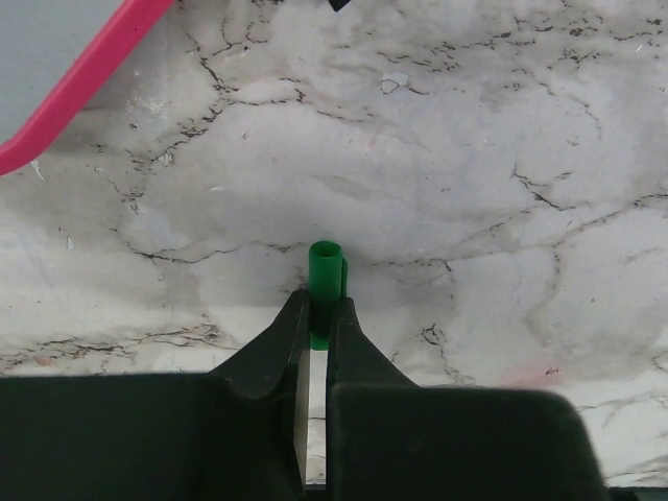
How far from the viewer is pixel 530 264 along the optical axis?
0.15m

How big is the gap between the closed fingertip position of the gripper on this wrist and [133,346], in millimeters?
75

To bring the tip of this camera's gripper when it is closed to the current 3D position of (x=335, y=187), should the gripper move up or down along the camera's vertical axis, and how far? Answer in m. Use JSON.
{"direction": "up", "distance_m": 0.040}

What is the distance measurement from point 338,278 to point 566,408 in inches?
4.09

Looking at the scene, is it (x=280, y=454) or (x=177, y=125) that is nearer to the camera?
(x=280, y=454)

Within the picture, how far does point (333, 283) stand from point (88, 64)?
0.09 meters

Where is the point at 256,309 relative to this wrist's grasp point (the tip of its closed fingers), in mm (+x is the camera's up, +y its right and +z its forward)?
(-1, -24, 3)

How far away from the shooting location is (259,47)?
0.10 m

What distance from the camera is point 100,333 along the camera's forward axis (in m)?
0.15

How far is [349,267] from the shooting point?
146 mm

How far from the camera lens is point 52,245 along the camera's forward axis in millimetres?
129

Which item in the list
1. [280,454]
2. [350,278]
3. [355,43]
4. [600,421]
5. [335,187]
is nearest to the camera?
[280,454]

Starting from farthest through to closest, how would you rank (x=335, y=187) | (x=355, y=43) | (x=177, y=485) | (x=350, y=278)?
(x=350, y=278), (x=335, y=187), (x=355, y=43), (x=177, y=485)

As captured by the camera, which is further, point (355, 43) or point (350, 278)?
point (350, 278)

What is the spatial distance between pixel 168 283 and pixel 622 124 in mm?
156

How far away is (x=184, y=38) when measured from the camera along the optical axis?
0.10 meters

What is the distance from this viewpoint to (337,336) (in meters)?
0.10

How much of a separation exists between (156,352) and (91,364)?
0.03 m

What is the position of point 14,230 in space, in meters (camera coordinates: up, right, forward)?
(0.008, -0.099, 0.125)

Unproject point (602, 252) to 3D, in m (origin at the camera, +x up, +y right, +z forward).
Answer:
(0.001, 0.101, 0.153)

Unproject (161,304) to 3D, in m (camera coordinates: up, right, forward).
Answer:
(-0.018, -0.063, 0.147)

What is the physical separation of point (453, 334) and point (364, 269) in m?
0.05

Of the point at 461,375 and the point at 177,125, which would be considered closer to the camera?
the point at 177,125

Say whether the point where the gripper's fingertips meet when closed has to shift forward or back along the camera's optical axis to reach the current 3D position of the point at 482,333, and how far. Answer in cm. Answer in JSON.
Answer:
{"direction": "forward", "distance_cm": 2.3}

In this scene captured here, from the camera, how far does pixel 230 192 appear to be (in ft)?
0.41

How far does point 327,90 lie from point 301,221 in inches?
1.64

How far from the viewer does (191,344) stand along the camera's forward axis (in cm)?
16.0
